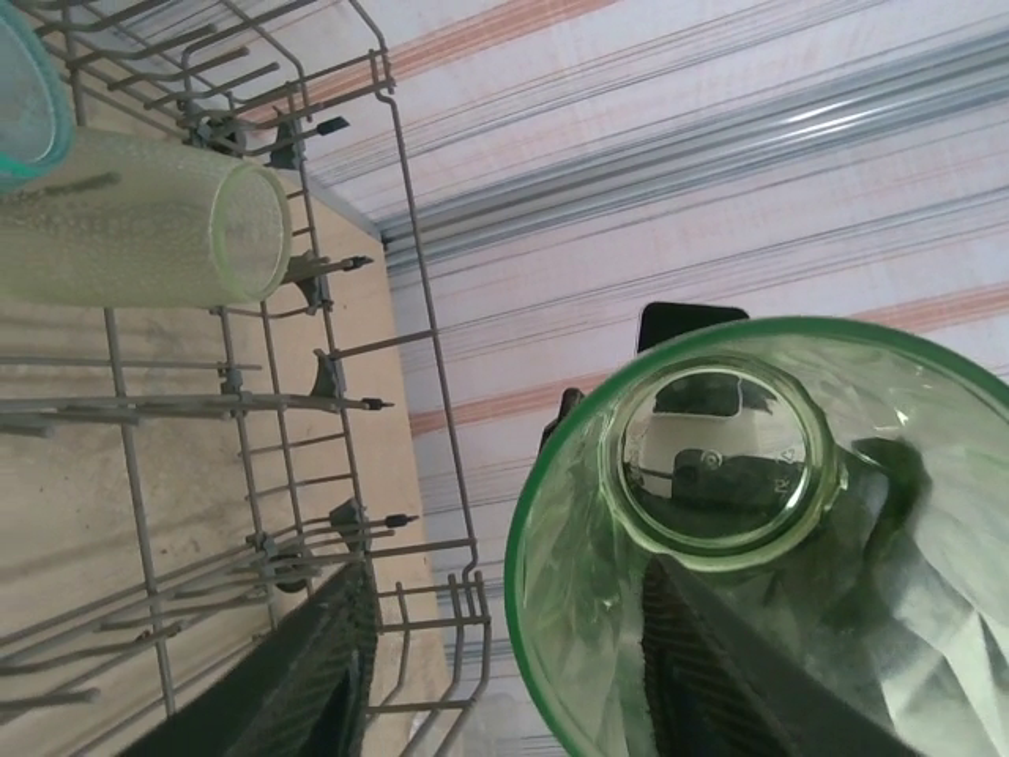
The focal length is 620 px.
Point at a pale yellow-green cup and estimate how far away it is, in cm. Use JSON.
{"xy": [150, 220], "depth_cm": 22.9}
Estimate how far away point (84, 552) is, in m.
0.317
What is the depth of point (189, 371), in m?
0.416
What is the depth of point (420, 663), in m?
0.641
